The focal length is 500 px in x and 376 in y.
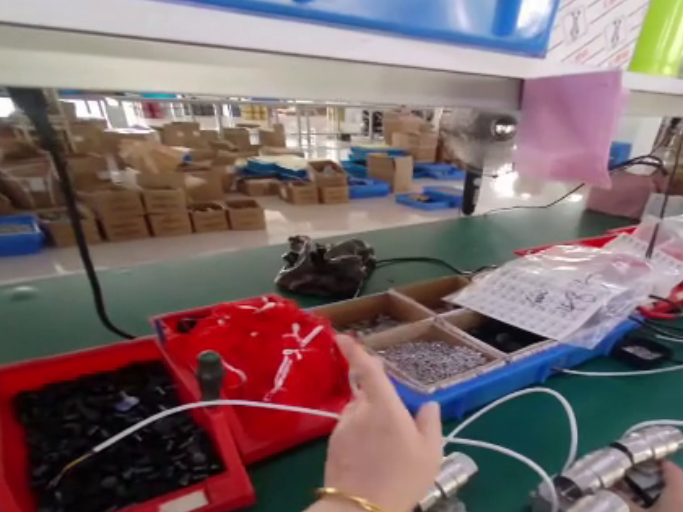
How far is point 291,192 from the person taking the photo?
515.9cm

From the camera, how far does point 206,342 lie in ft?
1.825

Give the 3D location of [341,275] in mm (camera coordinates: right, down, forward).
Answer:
(5, 50, 958)

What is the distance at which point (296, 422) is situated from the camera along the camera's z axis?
50.2 centimetres

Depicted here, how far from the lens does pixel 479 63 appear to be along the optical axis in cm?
39.1

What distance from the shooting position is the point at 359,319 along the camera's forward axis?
761 millimetres

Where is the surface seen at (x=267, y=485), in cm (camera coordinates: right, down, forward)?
(-7.4, 30.2, 48.1)

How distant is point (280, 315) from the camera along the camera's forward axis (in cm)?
60.4

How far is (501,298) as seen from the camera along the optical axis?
715mm

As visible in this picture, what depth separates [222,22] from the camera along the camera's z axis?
0.962 ft

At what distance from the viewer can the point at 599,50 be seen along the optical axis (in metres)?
0.459

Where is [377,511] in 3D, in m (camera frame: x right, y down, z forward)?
(0.019, 0.191, 0.259)

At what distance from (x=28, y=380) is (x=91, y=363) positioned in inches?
2.17
